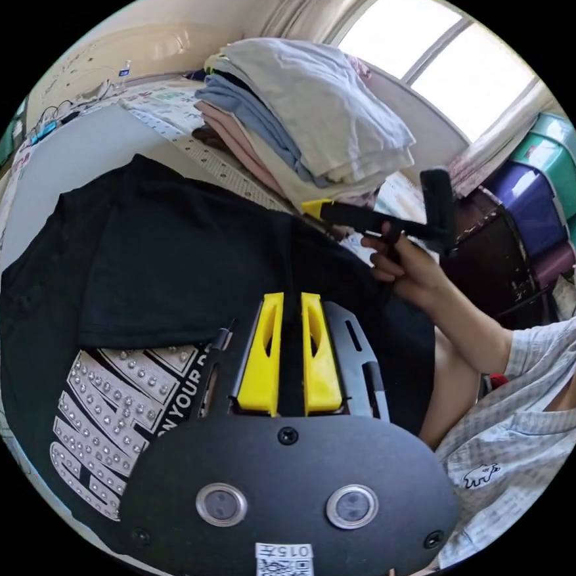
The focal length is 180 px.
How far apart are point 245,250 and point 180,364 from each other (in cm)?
13.7

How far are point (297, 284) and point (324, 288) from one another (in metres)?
0.037

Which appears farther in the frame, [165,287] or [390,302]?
[390,302]

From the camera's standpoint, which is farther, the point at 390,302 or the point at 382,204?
the point at 382,204

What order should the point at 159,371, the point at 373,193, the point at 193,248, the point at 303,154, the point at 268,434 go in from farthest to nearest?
1. the point at 373,193
2. the point at 303,154
3. the point at 193,248
4. the point at 159,371
5. the point at 268,434

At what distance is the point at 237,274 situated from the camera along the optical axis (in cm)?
19.3

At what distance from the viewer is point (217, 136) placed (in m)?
0.290

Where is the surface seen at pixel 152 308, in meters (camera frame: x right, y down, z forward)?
(-0.127, 0.019, 0.146)

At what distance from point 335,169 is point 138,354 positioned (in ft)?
1.113

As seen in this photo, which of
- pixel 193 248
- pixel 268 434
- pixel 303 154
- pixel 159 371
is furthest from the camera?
pixel 303 154

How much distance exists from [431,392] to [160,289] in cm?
42.4

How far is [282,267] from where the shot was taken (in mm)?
213

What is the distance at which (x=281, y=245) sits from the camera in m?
0.220

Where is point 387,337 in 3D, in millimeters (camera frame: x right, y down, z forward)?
(144, 72, 238)

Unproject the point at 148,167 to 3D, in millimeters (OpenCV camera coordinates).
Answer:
(-216, -186, 199)

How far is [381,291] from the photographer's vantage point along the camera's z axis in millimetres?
249

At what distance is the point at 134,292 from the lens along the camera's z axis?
145 mm

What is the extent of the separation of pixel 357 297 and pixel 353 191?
0.198 meters

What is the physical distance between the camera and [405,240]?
19.7cm

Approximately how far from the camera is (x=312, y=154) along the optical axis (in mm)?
232

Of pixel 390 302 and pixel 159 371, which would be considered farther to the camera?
pixel 390 302

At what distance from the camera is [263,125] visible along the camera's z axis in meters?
0.245

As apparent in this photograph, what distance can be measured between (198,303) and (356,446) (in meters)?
0.168
